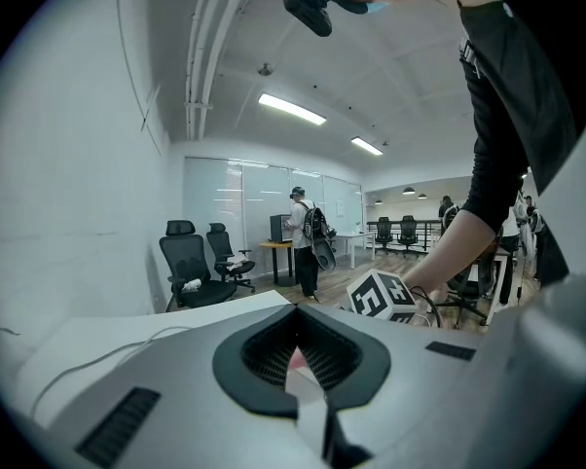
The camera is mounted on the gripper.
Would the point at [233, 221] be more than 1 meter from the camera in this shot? yes
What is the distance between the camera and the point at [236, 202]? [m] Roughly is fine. 2.7 meters
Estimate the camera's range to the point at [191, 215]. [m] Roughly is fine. 2.3 meters
